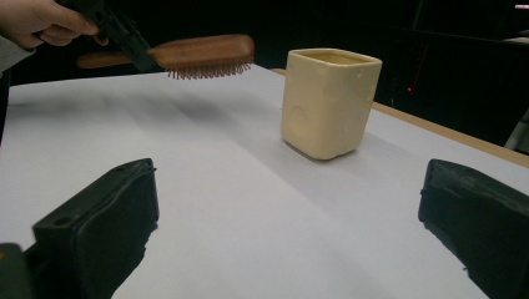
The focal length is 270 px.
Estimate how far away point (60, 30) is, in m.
0.344
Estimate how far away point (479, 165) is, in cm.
32.9
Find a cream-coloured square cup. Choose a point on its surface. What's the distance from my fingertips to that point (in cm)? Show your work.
Where the fingertips would meet: pixel (285, 165), depth ≈ 11.2 cm
Cream-coloured square cup: pixel (331, 76), depth ≈ 25.6 cm
Forward = object depth − fingertip depth = 25.6 − 11.2 = 14.4 cm
Right of the fingertips ≈ 5.5 cm
Down from the fingertips ≈ -7.5 cm
Distance = √(forward² + right² + down²) = √(14.4² + 5.5² + (-7.5)²) = 17.1 cm
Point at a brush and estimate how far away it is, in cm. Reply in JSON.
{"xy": [205, 57], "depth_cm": 35.4}
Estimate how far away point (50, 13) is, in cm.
31.4
